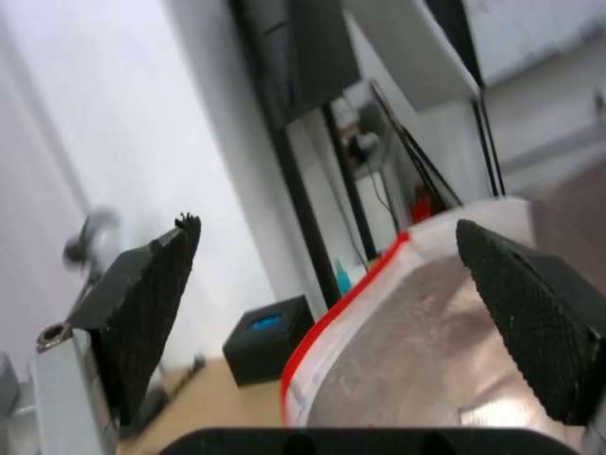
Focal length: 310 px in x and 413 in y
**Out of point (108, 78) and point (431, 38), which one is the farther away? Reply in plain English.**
Of the two, point (108, 78) and point (431, 38), the farther is point (431, 38).

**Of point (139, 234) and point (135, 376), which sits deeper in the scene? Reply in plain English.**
Depth comparison of point (139, 234) and point (135, 376): the farther is point (139, 234).

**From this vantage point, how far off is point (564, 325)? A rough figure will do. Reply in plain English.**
As far as I can tell, point (564, 325) is 7 centimetres from the camera.

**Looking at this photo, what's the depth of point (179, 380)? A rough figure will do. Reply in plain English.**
In this image, the depth of point (179, 380) is roughly 102 centimetres.

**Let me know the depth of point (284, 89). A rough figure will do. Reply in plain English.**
Looking through the camera, point (284, 89) is about 83 centimetres away.

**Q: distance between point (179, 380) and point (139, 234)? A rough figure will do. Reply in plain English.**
The Euclidean distance from point (179, 380) to point (139, 234) measures 38 centimetres.

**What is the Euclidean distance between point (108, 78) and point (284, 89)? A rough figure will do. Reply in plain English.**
The estimated distance from point (284, 89) to point (108, 78) is 46 centimetres.

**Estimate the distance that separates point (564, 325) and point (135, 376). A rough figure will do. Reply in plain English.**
The actual distance between point (564, 325) and point (135, 376) is close to 11 centimetres.

